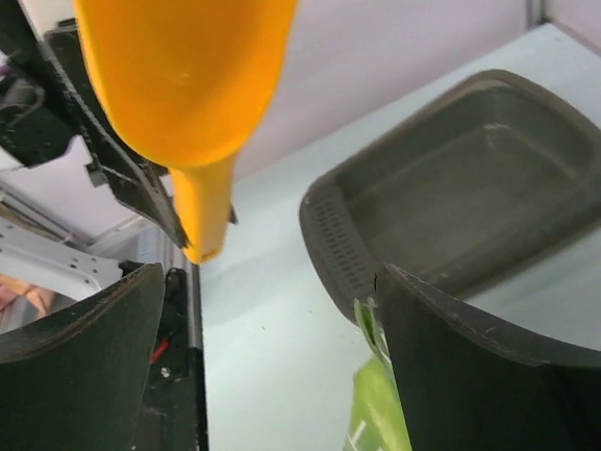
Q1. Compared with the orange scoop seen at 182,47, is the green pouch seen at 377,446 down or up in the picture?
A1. down

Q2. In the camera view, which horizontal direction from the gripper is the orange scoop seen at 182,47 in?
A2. left

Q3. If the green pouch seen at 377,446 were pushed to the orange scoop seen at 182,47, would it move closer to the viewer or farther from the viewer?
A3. closer

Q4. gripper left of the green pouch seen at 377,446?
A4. yes

